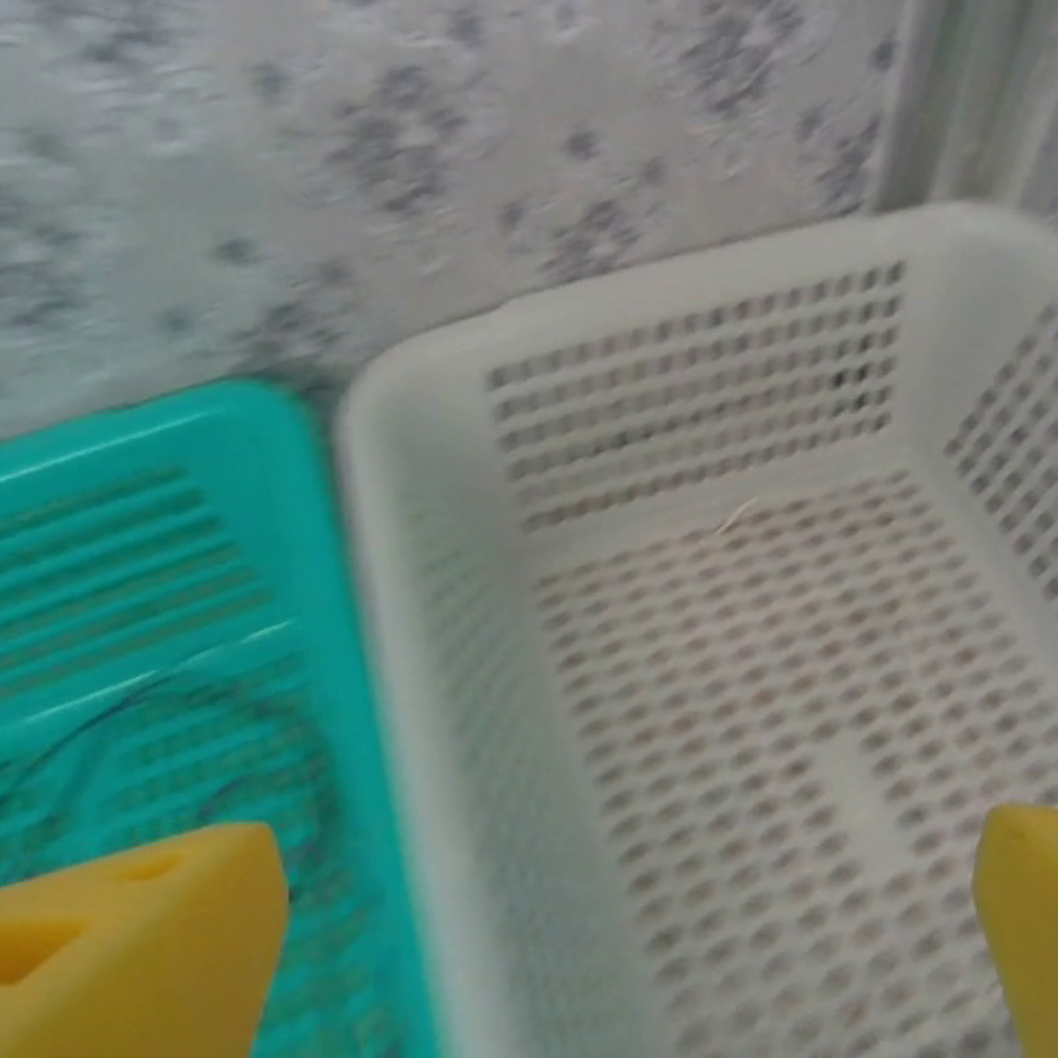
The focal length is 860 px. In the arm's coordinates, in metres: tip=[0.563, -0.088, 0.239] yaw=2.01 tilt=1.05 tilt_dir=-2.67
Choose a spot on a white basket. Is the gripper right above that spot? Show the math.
White basket: at (783, 552)
Spot straight below the gripper: (669, 1031)
Gap right in the image ≈ 0.056 m
Gap up in the image ≈ 0.173 m
Image right, in the arm's axes = (cos(yaw), sin(yaw)) = (cos(2.01), sin(2.01)) = (-0.425, 0.905)
Image up, in the arm's axes = (-sin(yaw), cos(yaw)) = (-0.905, -0.425)
Move = gap right × image right + gap up × image up = 0.056 × (-0.425, 0.905) + 0.173 × (-0.905, -0.425) = (-0.180, -0.023) m
Target = tip + move = (0.563, -0.088) + (-0.180, -0.023) = (0.383, -0.111) m
Length of the move = √((-0.180)² + (-0.023)²) = 0.181 m
Lined up (within 0.02 m)? 0.181 ≥ 0.02, so no
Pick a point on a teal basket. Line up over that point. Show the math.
Teal basket: at (137, 671)
Spot straight below the gripper: (669, 1031)
Gap right in the image ≈ -0.206 m
Gap up in the image ≈ 0.129 m
Image right, in the arm's axes = (cos(yaw), sin(yaw)) = (cos(2.01), sin(2.01)) = (-0.425, 0.905)
Image up, in the arm's axes = (-sin(yaw), cos(yaw)) = (-0.905, -0.425)
Move = gap right × image right + gap up × image up = -0.206 × (-0.425, 0.905) + 0.129 × (-0.905, -0.425) = (-0.029, -0.241) m
Target = tip + move = (0.563, -0.088) + (-0.029, -0.241) = (0.534, -0.329) m
Length of the move = √((-0.029)² + (-0.241)²) = 0.243 m
Lined up before the move (within 0.02 m)? 0.243 ≥ 0.02, so no
